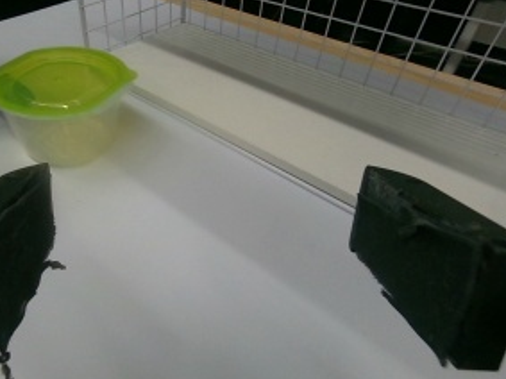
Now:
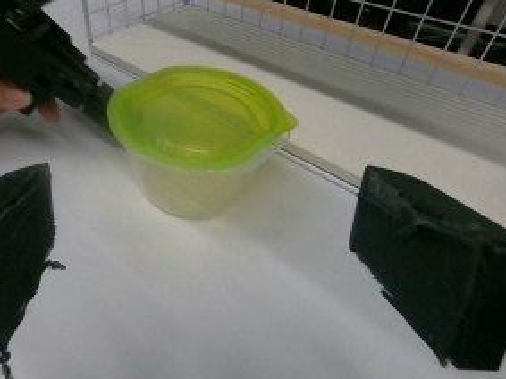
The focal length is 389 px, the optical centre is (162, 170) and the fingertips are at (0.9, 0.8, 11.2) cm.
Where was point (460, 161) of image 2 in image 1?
[452, 181]
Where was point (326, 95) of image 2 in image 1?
[320, 114]
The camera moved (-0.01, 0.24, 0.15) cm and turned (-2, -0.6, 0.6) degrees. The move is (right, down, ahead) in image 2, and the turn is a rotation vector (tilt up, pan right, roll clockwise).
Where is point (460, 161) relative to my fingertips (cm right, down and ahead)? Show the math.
Same point in image 1: (452, 181)
Lens distortion: small
With the camera's turn undone = (452, 181) rotated by (2, 0.6, -0.6) degrees = (458, 164)
Shift in y = 164 - 161 = 3 px, too small to triangulate
Depth by eye ≈ 26.8 cm
Right of the camera ≈ 20.7 cm
Down from the camera ≈ -0.6 cm
Offset = (right, down, depth) - fingertips = (20.7, -0.6, 26.8) - (0.9, 0.8, 11.2) = (19.8, -1.4, 15.6) cm
Between the fingers? no
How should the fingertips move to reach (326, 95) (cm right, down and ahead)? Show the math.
Same point in image 1: (320, 114)
Lens distortion: small
With the camera's turn undone = (320, 114) rotated by (2, 0.6, -0.6) degrees = (325, 98)
Shift in y = 98 - 95 = 3 px, too small to triangulate
Depth by eye ≈ 33.3 cm
Right of the camera = (x - centre x) · depth / focal length = (326 - 162) · 33.3 / 389 = 14.0 cm
Down from the camera = (y - centre y) · depth / focal length = (95 - 170) · 33.3 / 389 = -6.4 cm
Offset = (right, down, depth) - fingertips = (14.0, -6.4, 33.3) - (0.9, 0.8, 11.2) = (13.1, -7.2, 22.1) cm
Between the fingers? no
